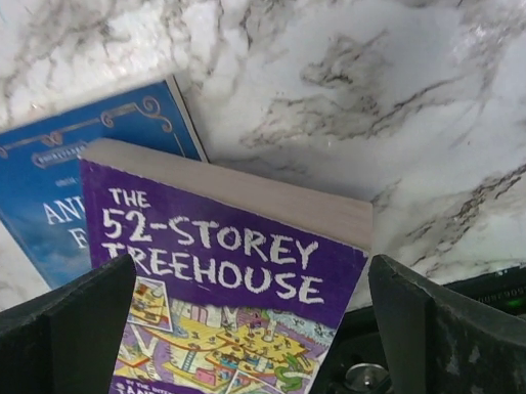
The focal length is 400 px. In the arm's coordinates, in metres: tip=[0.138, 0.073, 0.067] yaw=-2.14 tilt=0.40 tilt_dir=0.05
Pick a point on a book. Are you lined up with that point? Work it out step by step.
Book: pixel (250, 262)
Going straight down, the gripper lands at: (265, 233)
Gap right in the image: about -0.008 m
Gap up in the image: about -0.018 m
Image right, in the arm's axes = (cos(yaw), sin(yaw)) = (cos(-2.14), sin(-2.14)) = (-0.539, -0.842)
Image up, in the arm's axes = (-sin(yaw), cos(yaw)) = (0.842, -0.539)
Move = gap right * image right + gap up * image up = -0.008 * (-0.539, -0.842) + (-0.018) * (0.842, -0.539) = (-0.011, 0.016) m
Goal = tip + move = (0.138, 0.073) + (-0.011, 0.016) = (0.127, 0.089) m
Distance to move = sqrt((-0.011)^2 + 0.016^2) = 0.019 m
Lined up (within 0.02 m)? 0.019 < 0.02, so yes
